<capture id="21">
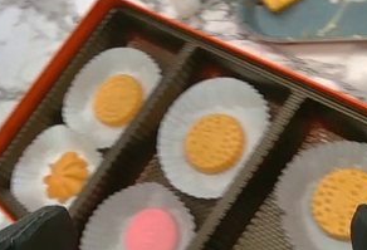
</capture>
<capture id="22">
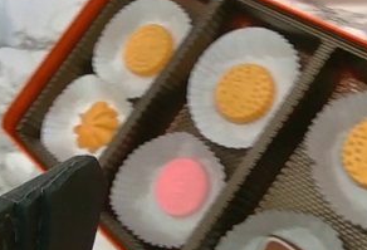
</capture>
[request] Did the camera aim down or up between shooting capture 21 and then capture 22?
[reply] Down.
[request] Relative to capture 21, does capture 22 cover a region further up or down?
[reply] Down.
